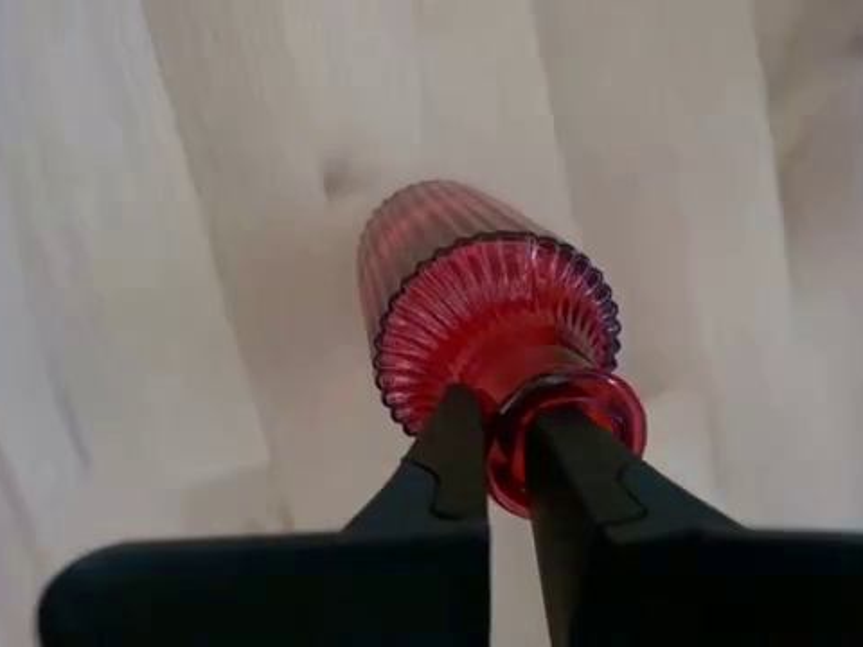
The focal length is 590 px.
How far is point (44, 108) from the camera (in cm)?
20.6
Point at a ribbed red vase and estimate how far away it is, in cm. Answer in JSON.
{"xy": [488, 306], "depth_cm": 11.9}
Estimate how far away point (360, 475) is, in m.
0.239
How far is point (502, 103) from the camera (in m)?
0.229
